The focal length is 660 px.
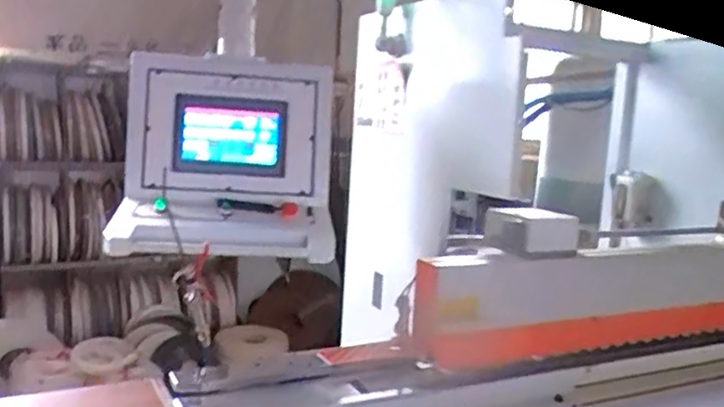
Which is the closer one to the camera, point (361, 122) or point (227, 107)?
point (227, 107)

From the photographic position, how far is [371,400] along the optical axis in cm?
131.1

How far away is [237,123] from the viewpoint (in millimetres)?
1567

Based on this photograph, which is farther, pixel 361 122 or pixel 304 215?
pixel 361 122

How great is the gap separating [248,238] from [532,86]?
1.816 m

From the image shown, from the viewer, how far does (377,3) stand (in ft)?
5.659

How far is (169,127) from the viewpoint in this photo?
150.8 centimetres

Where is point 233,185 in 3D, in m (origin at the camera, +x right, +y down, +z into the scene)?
(-0.303, -0.042, 1.555)

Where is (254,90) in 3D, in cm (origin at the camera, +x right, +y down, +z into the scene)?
(-25.6, -27.0, 157.2)

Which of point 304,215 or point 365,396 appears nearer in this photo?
point 365,396

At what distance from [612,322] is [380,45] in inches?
35.17

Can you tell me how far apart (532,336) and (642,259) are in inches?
15.47

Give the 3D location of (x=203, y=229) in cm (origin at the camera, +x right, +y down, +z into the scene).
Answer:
(-34.9, 5.8, 144.4)

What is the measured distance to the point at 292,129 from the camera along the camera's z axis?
1.573 meters

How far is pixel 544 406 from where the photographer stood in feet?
4.775

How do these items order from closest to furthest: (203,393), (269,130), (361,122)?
1. (203,393)
2. (269,130)
3. (361,122)

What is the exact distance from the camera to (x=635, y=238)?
1590 millimetres

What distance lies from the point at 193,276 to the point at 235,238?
0.461ft

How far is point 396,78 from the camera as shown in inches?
65.46

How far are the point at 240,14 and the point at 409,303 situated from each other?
78.3cm

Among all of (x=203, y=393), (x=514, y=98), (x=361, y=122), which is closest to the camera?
(x=203, y=393)

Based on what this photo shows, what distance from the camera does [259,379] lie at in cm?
136.4

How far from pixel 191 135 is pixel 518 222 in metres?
0.799
